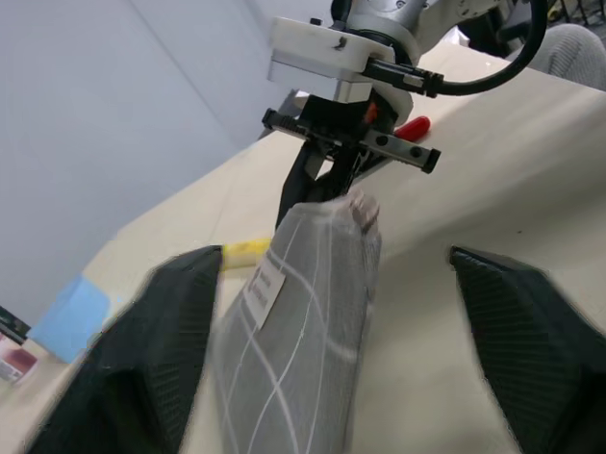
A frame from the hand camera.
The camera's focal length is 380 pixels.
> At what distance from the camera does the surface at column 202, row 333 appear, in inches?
Maybe 3.2 inches.
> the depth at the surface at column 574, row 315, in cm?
I'd say 6.5 centimetres.
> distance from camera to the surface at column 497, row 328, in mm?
Roughly 78 millimetres from the viewpoint.
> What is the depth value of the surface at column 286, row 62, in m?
It's roughly 0.166 metres from the lens.
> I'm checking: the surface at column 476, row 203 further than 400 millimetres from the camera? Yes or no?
no
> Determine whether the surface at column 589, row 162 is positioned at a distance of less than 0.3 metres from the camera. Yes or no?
yes
